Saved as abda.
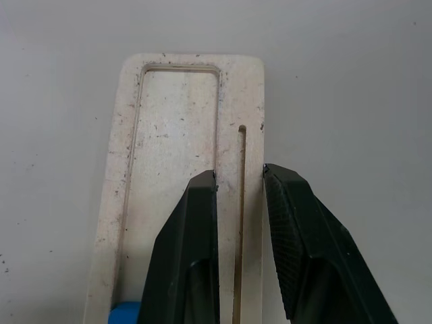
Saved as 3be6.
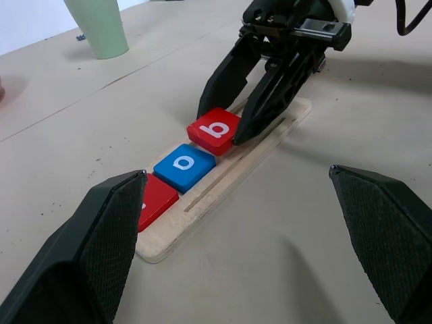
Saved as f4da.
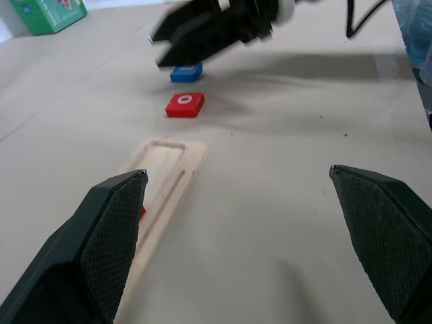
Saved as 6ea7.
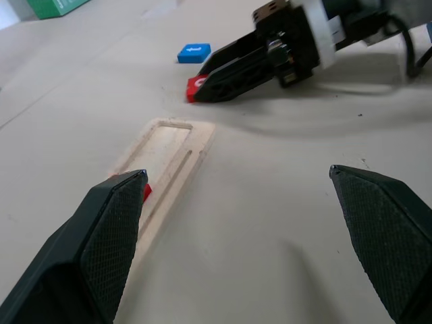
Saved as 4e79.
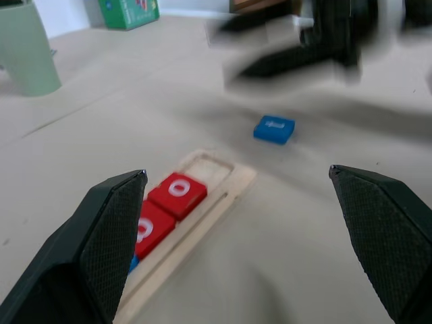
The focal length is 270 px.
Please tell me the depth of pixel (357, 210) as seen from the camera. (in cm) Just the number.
8.6

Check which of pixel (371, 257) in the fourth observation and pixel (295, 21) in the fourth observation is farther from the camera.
pixel (295, 21) in the fourth observation

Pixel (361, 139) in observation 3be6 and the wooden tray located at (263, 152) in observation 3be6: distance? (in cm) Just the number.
6.6

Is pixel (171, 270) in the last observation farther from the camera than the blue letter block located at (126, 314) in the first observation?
Yes.

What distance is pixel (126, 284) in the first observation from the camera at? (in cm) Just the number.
9.2

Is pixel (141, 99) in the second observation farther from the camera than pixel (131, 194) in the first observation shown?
Yes.

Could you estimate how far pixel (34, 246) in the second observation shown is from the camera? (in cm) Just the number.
15.7

